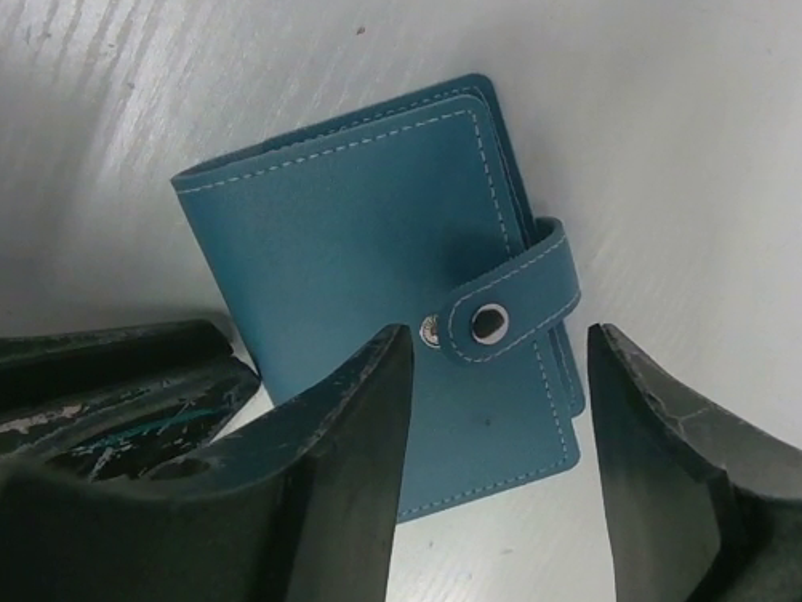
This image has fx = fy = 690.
What is the remaining forward travel for the fingers to reach the card holder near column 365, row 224?
2.7 centimeters
how far left or right do the fingers have to go to be in line with the card holder
3.1 centimeters left
